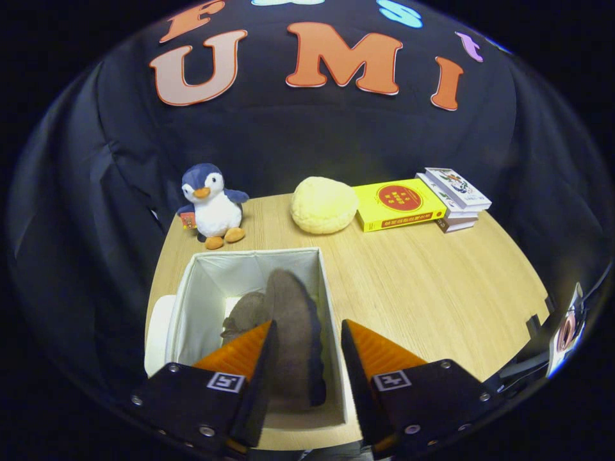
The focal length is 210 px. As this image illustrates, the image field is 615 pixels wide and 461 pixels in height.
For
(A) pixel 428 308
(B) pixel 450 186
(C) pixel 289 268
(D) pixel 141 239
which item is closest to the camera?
(C) pixel 289 268

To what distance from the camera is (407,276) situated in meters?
0.432

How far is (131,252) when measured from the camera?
597 millimetres

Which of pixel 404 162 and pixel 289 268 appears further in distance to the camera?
pixel 404 162

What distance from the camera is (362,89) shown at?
1.616 feet

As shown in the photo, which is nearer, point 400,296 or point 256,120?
point 400,296

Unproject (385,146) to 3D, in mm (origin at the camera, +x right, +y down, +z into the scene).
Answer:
(272, -341, 651)

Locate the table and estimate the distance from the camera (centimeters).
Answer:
(439,287), 40.0 centimeters

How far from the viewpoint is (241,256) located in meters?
0.282

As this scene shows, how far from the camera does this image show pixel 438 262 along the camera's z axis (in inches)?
18.11

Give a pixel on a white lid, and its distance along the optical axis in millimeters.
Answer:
[159, 333], 304 millimeters

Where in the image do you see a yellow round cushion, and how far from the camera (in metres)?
(324, 203), 0.467 metres

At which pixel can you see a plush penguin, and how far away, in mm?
(211,205), 437 mm

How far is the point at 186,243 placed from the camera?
506mm

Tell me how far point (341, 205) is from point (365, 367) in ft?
1.406

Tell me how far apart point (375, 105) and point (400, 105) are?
9.6 cm

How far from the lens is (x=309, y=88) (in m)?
0.476

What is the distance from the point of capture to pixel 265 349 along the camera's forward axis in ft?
0.323

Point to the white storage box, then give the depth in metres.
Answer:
[196, 282], 0.266 metres

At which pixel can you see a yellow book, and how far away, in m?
(398, 203), 0.556 m

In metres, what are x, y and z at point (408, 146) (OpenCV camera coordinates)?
(0.370, -0.362, 0.656)

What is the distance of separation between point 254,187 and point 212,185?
12.10 inches

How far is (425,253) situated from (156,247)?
98.1cm
